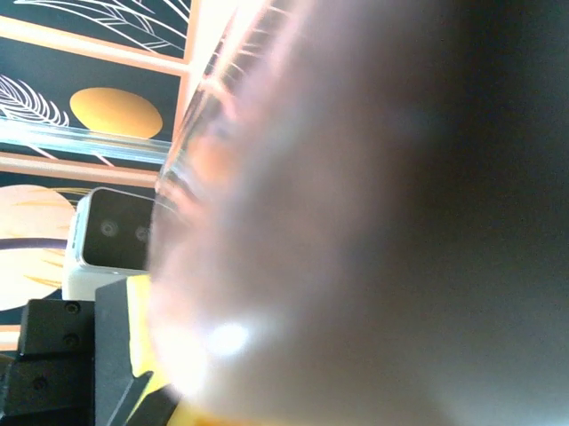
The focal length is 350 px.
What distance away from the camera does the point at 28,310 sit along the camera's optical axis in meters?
0.144

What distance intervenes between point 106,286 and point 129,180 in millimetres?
727

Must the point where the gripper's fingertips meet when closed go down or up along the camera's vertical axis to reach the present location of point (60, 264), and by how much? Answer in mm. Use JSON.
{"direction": "down", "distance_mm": 58}

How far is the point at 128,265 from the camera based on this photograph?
18.5 cm

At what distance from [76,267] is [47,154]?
2.381 feet

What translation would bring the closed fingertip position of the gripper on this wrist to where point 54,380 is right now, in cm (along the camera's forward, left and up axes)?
(4.4, 9.3, -3.0)

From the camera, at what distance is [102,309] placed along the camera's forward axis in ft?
0.444

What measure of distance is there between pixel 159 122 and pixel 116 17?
0.826 ft

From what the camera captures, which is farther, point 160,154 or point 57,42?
point 160,154

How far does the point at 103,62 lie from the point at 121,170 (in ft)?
0.836

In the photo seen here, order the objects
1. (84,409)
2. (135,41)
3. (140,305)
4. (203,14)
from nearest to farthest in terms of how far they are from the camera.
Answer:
(140,305)
(84,409)
(203,14)
(135,41)

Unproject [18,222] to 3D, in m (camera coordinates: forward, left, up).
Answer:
(0.684, 0.524, -0.011)

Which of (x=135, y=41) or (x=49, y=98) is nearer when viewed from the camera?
(x=135, y=41)

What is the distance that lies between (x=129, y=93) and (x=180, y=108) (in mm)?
101

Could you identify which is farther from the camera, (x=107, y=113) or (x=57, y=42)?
(x=107, y=113)

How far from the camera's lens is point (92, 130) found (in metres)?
0.773

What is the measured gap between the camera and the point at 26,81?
2.101 ft

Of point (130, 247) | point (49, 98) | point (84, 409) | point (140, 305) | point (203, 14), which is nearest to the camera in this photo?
point (140, 305)

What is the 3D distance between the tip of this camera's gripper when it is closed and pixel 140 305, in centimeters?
5.5

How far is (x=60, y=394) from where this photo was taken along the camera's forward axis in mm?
136

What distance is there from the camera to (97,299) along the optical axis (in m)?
0.142

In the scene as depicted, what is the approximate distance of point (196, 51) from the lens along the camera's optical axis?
23.88 inches

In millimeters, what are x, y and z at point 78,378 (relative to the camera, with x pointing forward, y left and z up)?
(142, 84, -66)

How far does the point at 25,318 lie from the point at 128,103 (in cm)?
66.0

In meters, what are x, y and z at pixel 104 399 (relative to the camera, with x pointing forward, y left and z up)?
(0.118, 0.061, -0.062)

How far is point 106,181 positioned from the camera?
0.778m
